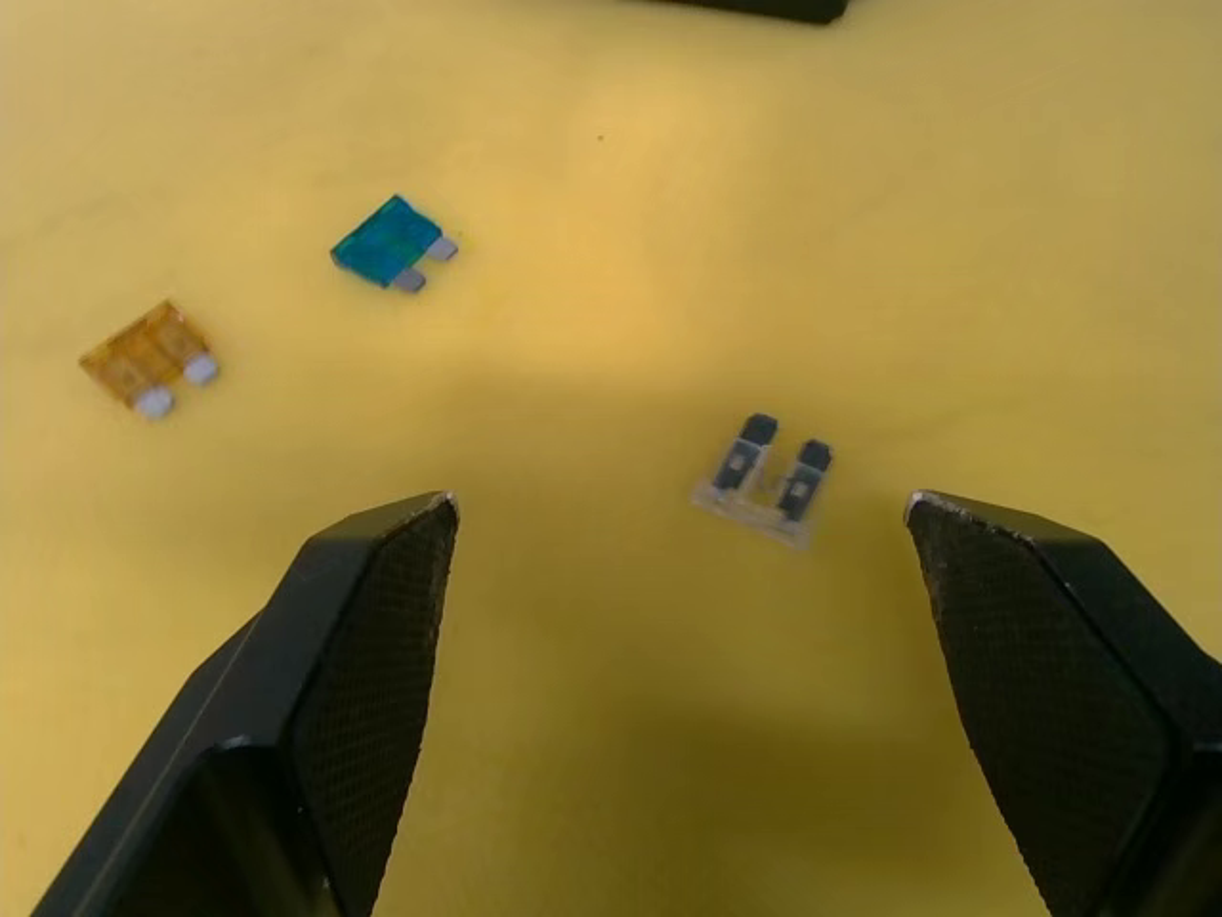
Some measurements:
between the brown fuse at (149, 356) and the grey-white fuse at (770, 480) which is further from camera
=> the brown fuse
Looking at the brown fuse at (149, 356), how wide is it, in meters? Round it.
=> 0.02 m
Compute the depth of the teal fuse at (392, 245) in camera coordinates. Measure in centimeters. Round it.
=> 14 cm
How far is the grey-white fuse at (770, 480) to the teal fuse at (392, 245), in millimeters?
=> 86 mm
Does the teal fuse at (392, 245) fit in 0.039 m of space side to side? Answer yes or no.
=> yes
